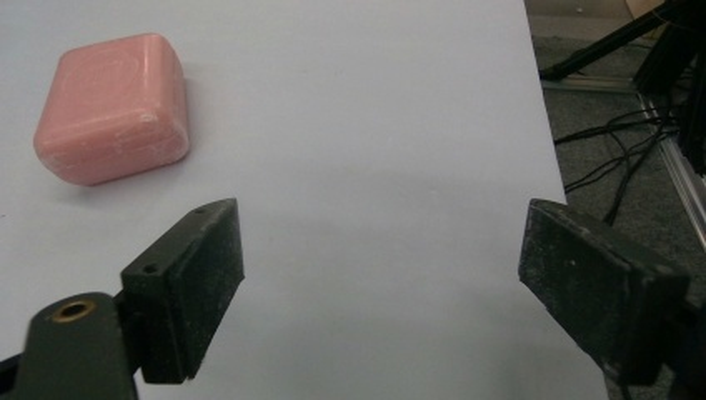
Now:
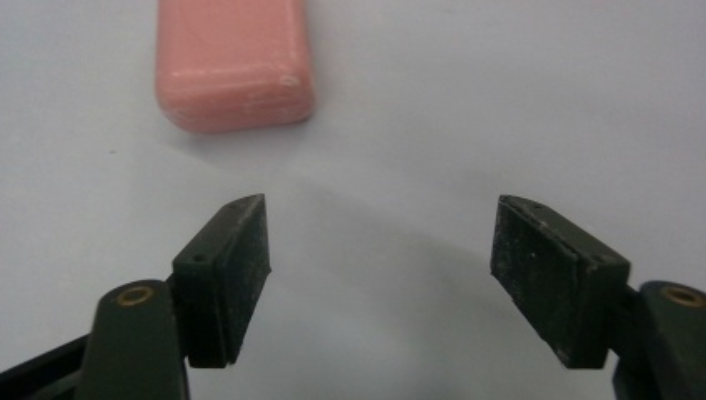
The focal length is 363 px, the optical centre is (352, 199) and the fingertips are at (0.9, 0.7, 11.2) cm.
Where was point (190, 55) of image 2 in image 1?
[66, 115]
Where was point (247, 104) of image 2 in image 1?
[116, 143]
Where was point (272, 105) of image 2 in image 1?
[140, 143]
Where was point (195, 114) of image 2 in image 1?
[71, 159]
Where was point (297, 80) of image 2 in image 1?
[155, 117]
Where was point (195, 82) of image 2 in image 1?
[68, 132]
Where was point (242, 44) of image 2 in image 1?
[112, 100]
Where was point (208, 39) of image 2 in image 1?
[85, 101]
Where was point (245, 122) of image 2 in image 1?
[122, 164]
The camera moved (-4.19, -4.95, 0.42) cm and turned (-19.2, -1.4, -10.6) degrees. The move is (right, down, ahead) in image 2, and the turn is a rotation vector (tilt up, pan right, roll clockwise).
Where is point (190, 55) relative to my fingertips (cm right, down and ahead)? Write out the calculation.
In image 1: (66, 115)
Lens distortion: small
Corrected for the turn = (66, 115) rotated by (19.2, 1.4, 10.6) degrees = (66, -89)
Shift in y = -89 - 55 = -144 px
Pixels from centre = -89 - 199 = -288 px
Depth = (focal length * move down - pixels from centre * move ahead) / shift = (363 * (-4.95) - (-288) * 0.42) / (-144) = (-1796.85 - (-120.96)) / (-144) = -1675.89 / (-144) = 11.6 cm
Right of the camera = (x - centre x) * depth / focal length = (190 - 352) * 11.6 / 363 = -5.2 cm
Down from the camera = (y - centre y) * depth / focal length = (55 - 199) * 11.6 / 363 = -4.6 cm
From the fingertips = (right, down, depth) - fingertips = (-5.2, -4.6, 11.6) - (0.9, 0.7, 11.2) = (-6.1, -5.3, 0.4) cm
Is that point where the fingertips would close? no
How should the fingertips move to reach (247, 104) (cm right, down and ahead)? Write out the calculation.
In image 1: (116, 143)
Lens distortion: small
Corrected for the turn = (116, 143) rotated by (19.2, 1.4, 10.6) degrees = (124, -41)
Shift in y = -41 - 104 = -145 px
Pixels from centre = -41 - 199 = -240 px
Depth = (focal length * move down - pixels from centre * move ahead) / shift = (363 * (-4.95) - (-240) * 0.42) / (-145) = (-1796.85 - (-100.8)) / (-145) = -1696.05 / (-145) = 11.7 cm
Right of the camera = (x - centre x) * depth / focal length = (247 - 352) * 11.7 / 363 = -3.4 cm
Down from the camera = (y - centre y) * depth / focal length = (104 - 199) * 11.7 / 363 = -3.1 cm
From the fingertips = (right, down, depth) - fingertips = (-3.4, -3.1, 11.7) - (0.9, 0.7, 11.2) = (-4.3, -3.8, 0.5) cm
Is that point where the fingertips would close? no
